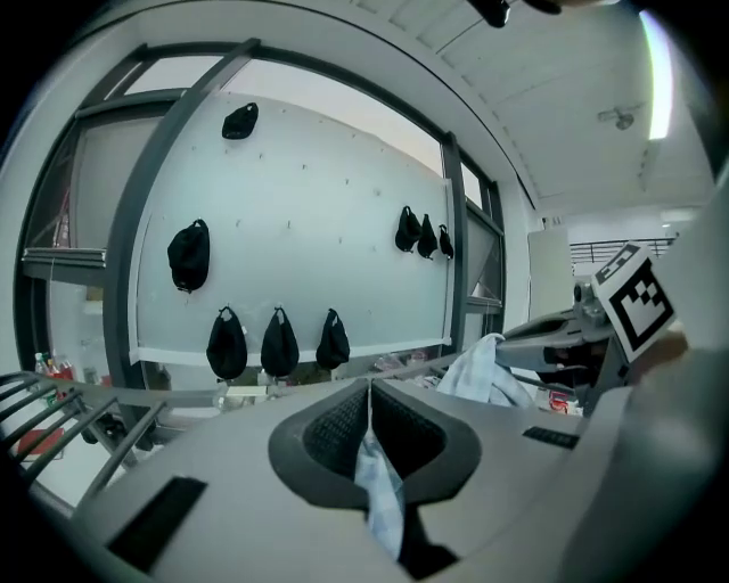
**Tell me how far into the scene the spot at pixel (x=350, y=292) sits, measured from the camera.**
76.2 centimetres.

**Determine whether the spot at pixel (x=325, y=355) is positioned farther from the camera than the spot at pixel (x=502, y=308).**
Nope.

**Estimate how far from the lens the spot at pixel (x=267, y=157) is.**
55.4 centimetres.

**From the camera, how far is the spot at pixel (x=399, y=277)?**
90.1 centimetres.

